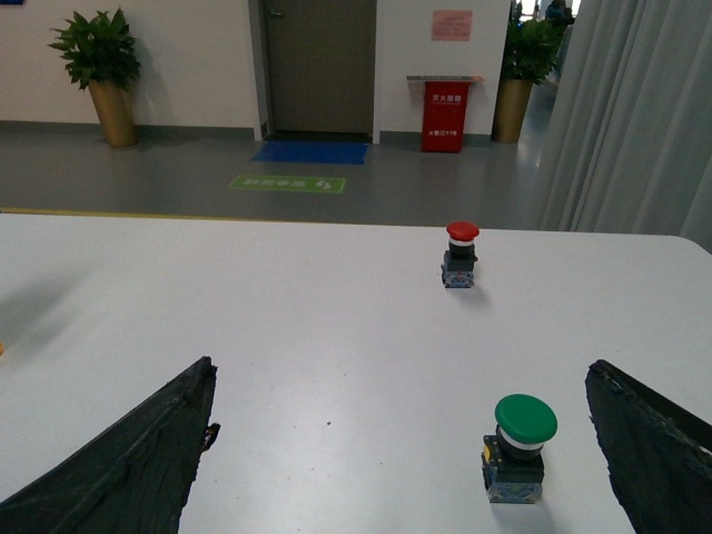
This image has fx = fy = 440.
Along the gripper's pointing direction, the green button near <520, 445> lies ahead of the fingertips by 4.0 in.
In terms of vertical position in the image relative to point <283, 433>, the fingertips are further up.
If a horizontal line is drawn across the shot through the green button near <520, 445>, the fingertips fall above it.
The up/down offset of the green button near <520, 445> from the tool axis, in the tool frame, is 6.0 in down.
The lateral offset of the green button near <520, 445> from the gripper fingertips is 3.5 in to the right.
